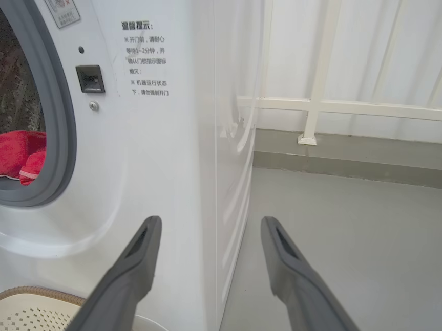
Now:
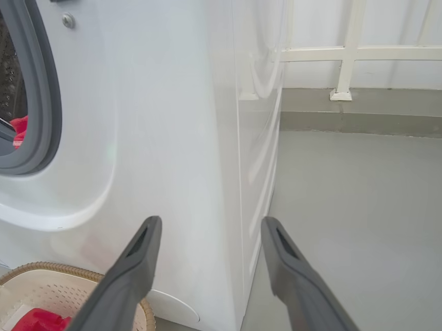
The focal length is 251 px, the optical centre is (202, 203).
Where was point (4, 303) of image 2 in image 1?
out of view
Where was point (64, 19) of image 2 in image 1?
[91, 105]
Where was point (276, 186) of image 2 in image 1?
[249, 220]
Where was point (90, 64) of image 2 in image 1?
[107, 135]
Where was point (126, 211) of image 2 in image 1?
[121, 245]
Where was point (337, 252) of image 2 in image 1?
hidden
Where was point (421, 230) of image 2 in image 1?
[371, 263]
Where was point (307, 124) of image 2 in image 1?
[277, 163]
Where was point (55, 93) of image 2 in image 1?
[72, 150]
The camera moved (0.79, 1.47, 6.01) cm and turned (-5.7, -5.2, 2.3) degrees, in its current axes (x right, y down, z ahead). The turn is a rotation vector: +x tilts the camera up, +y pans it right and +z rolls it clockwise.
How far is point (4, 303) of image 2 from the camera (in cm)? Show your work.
In image 1: out of view, so can't triangulate
Estimated depth ≈ 40.4 cm
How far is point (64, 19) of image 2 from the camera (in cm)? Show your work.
In image 1: (91, 105)
Lens distortion: too large to triangulate
Estimated depth ≈ 16.0 cm
